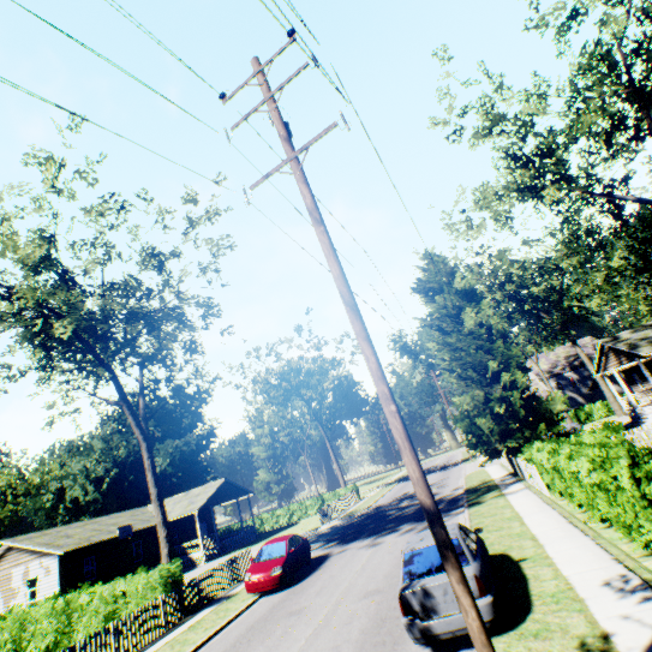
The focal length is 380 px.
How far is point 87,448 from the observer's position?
58.7 m

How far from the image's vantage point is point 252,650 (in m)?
10.8

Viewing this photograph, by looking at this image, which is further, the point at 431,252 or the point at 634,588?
the point at 431,252

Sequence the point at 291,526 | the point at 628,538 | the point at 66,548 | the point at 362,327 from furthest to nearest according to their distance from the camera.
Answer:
the point at 291,526 → the point at 66,548 → the point at 628,538 → the point at 362,327

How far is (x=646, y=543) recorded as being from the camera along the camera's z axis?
898 cm

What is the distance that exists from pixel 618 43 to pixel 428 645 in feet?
84.9

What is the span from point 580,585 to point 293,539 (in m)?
13.7

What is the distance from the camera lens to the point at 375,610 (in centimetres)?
1082

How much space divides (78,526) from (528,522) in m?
37.0

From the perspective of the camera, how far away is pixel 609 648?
240 inches

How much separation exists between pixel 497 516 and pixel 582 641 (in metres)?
10.6

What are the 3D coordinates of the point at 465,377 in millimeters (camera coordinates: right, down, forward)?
(9367, 3418, 26758)

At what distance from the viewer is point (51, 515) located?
5189cm

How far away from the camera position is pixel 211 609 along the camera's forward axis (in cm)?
1652

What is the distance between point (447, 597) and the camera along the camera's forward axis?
7626 mm

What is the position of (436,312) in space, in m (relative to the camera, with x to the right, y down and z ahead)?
(7.81, -1.03, 27.88)

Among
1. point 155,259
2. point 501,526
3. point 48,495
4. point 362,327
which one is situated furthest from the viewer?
point 48,495

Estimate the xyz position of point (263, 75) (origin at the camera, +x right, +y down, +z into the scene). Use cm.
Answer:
(-133, -532, 786)

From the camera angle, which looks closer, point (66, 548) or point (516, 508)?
point (516, 508)

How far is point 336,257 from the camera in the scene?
6.26 m

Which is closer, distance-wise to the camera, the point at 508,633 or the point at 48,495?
the point at 508,633

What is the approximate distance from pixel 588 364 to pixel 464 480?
24.3 m

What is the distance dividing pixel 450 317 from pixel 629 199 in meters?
12.2
